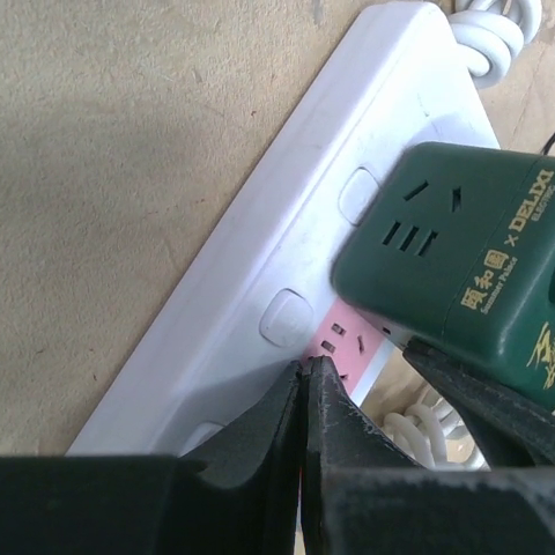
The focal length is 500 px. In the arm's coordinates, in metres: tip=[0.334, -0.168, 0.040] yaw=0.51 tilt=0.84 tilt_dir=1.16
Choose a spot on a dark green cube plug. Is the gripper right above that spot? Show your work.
Dark green cube plug: pixel (481, 260)
Spot straight below the gripper: (307, 361)
Offset right in the picture ≈ 0.018 m
Offset up in the picture ≈ 0.039 m
Picture right, in the arm's axes = (cos(yaw), sin(yaw)) = (cos(0.51), sin(0.51)) = (0.873, 0.488)
Picture up, in the arm's axes = (-sin(yaw), cos(yaw)) = (-0.488, 0.873)
Move = offset right · picture right + offset up · picture up = 0.018 · (0.873, 0.488) + 0.039 · (-0.488, 0.873) = (-0.003, 0.043) m
New position = tip + move = (0.334, -0.168) + (-0.003, 0.043) = (0.331, -0.125) m
Distance to move = √((-0.003)² + 0.043²) = 0.043 m
Lined up (within 0.02 m)? 0.043 ≥ 0.02, so no
